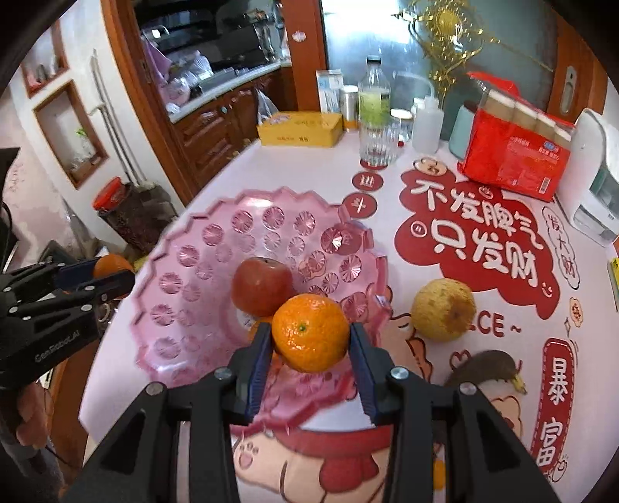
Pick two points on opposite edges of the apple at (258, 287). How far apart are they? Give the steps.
Real size ≈ 6.6 cm
Edge pixels: (237, 308), (283, 264)
Apparent size = √((283 - 237)² + (308 - 264)²) = 64 px
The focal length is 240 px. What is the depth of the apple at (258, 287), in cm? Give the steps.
Depth = focal length · real size / apparent size = 240 · 6.6 / 64 = 24.8 cm
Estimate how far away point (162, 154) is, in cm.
89.0
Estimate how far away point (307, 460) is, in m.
0.176
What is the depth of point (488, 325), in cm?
22.8
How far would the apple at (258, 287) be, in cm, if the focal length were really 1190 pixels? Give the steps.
Depth = focal length · real size / apparent size = 1190 · 6.6 / 64 = 122.7 cm
